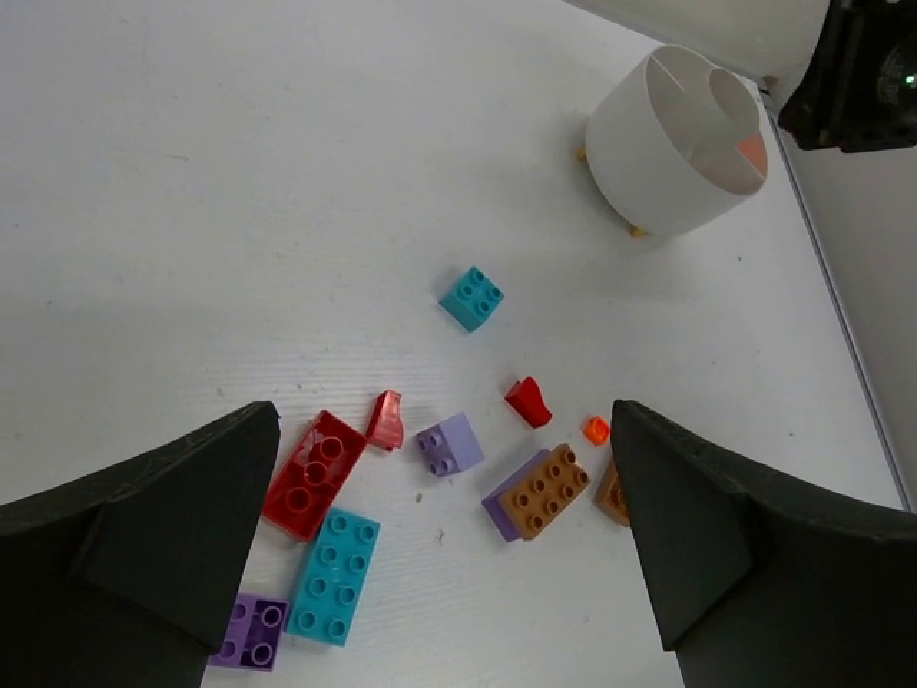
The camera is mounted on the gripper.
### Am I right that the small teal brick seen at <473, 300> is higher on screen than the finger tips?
Yes.

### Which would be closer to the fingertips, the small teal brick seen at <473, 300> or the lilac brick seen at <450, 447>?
The lilac brick.

